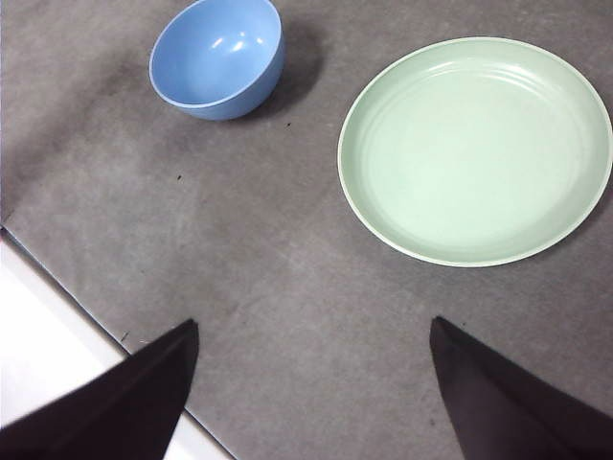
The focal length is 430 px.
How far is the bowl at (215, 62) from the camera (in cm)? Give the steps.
Physical size: about 13.3 cm
Opposite edges: (150, 59), (283, 59)
Size in pixels = 283 - 150 = 133 px
Depth = focal length * physical size / size in pixels = 430 * 13.3 / 133 = 43.0 cm
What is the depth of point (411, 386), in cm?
30.8
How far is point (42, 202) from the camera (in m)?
0.471
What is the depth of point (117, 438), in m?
0.082
